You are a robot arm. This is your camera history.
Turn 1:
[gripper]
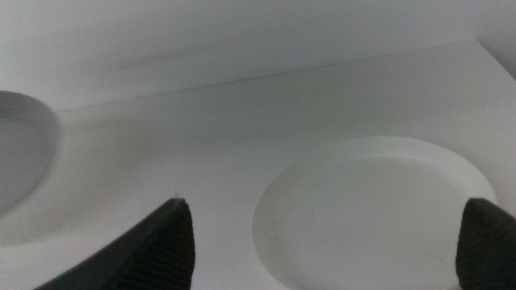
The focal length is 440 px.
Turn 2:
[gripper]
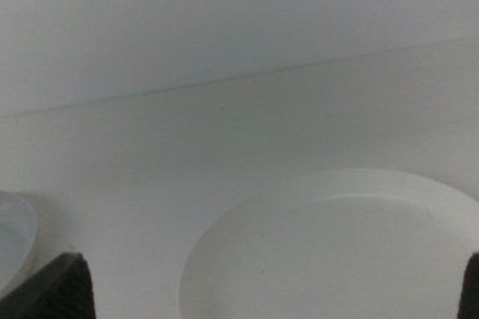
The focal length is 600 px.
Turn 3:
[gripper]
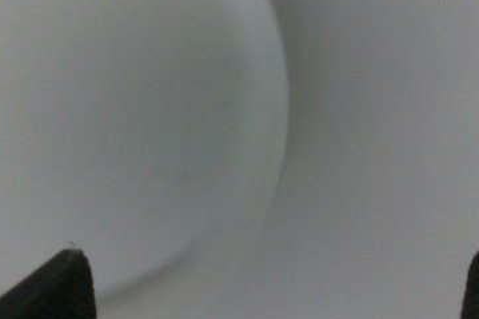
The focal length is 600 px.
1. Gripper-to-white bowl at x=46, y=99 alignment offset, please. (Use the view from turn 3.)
76 mm to the left, 12 mm up
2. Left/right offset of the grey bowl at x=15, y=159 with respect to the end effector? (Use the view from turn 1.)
293 mm to the left
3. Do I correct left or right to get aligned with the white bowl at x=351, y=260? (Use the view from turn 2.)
Right
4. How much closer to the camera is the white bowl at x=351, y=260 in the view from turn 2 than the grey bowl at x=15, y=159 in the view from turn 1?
82 mm
